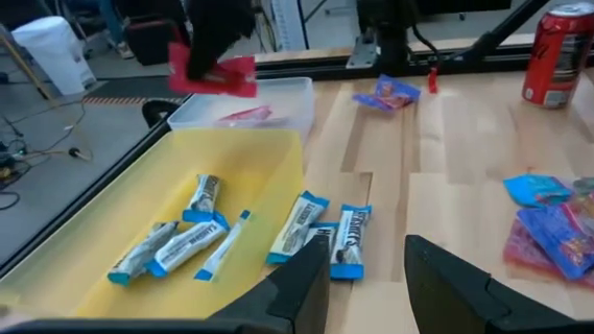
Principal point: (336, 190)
Tell me where the blue candy packet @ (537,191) is, measured from the fingertips: x, y, z in cm, camera axes x right, y up, z backward.
Answer: (19.2, 1.8, -23.0)
